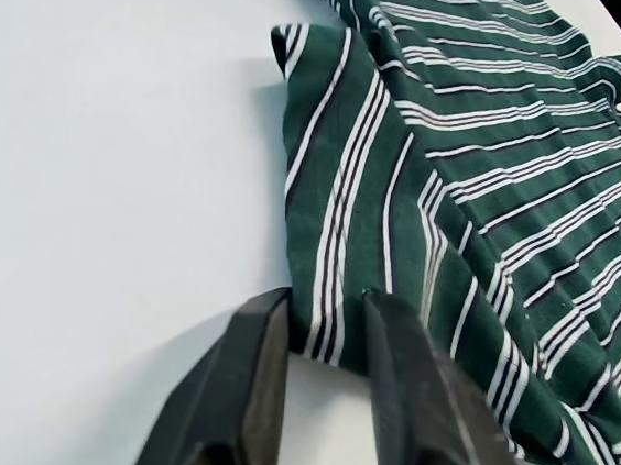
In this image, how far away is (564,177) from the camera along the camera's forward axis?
19.5cm

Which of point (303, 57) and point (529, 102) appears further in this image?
point (529, 102)

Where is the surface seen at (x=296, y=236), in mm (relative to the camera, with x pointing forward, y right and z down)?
(106, -4, 2)

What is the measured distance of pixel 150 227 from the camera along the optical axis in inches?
3.91

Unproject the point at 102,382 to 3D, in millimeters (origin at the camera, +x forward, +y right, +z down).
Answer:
(80, -51, 37)

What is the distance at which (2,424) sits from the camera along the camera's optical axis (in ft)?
0.227

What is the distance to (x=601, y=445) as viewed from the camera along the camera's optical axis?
0.112 m

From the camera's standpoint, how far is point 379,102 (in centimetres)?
13.2

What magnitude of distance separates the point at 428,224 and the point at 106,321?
0.354 feet

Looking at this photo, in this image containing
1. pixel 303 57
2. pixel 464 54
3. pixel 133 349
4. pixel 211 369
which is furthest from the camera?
pixel 464 54

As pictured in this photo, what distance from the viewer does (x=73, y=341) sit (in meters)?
0.081

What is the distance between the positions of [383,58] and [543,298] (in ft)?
0.416

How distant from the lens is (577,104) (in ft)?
0.900

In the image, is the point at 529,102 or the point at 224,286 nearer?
the point at 224,286

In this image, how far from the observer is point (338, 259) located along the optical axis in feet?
0.331

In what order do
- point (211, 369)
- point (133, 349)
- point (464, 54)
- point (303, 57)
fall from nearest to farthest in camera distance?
point (211, 369) < point (133, 349) < point (303, 57) < point (464, 54)

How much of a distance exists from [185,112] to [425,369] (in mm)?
110

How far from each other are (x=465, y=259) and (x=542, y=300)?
5.4 centimetres

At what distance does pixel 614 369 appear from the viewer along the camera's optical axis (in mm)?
145

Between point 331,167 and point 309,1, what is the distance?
11.8 cm

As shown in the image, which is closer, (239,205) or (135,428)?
(135,428)

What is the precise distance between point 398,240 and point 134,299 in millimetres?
82

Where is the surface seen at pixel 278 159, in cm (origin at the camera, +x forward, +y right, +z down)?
(12.3, -1.2, -2.6)
